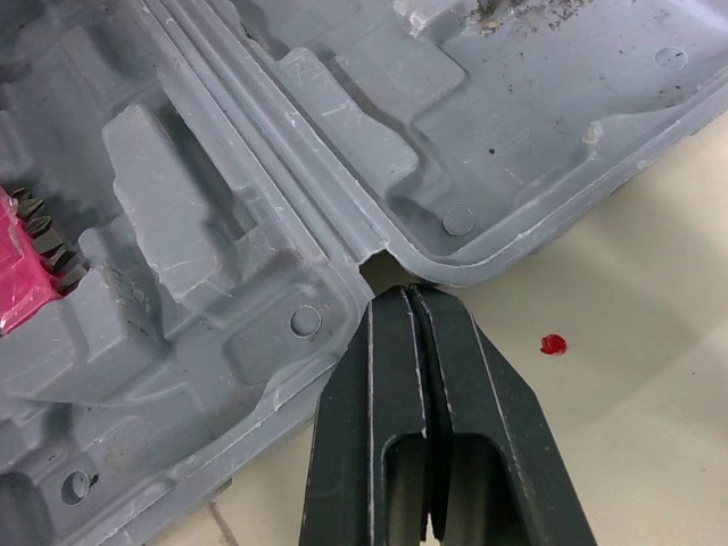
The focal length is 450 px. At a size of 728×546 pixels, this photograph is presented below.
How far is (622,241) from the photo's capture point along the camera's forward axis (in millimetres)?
108

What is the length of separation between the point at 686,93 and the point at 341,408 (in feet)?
0.37

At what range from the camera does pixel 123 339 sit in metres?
0.11

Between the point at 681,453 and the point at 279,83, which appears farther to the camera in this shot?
the point at 279,83

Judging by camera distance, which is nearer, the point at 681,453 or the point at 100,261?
the point at 681,453

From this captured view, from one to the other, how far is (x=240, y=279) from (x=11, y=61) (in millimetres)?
143

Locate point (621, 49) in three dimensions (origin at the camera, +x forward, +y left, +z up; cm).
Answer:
(11.7, -6.7, 6.0)

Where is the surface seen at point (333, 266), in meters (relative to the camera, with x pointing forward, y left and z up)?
(0.099, 0.008, 0.002)

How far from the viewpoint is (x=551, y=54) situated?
0.12 m

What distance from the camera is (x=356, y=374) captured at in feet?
0.22

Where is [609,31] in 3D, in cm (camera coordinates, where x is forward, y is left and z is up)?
(11.9, -6.5, 6.6)

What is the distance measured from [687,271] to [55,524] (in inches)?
6.45

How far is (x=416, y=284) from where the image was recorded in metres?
0.10

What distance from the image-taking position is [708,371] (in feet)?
0.32

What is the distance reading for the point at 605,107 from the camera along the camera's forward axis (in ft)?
0.37

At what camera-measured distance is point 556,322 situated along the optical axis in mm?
106

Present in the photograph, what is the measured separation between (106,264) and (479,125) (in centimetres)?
10.9

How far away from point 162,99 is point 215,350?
0.08 metres

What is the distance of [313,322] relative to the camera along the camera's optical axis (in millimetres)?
110

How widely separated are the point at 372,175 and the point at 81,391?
0.304ft

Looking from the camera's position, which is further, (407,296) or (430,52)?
(430,52)
